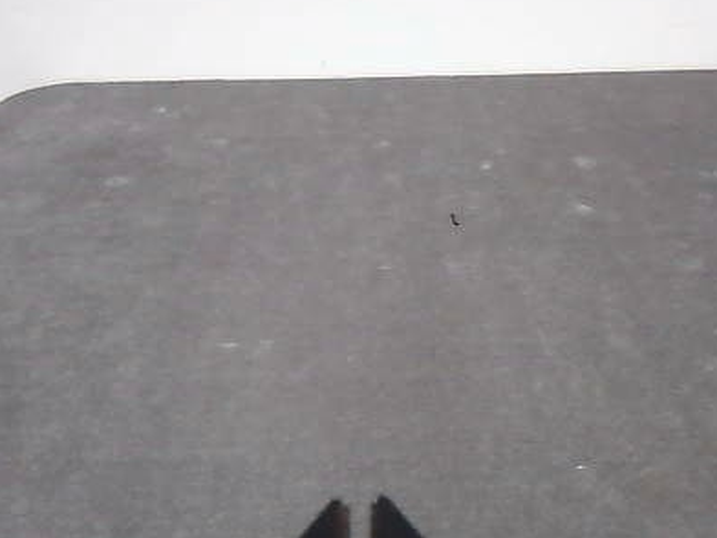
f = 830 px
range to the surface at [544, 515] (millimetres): 279
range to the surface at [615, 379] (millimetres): 346
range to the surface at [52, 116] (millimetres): 660
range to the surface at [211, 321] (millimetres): 393
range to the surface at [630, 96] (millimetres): 671
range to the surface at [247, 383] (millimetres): 350
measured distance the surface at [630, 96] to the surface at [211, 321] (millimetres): 429
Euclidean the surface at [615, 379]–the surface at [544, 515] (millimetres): 89
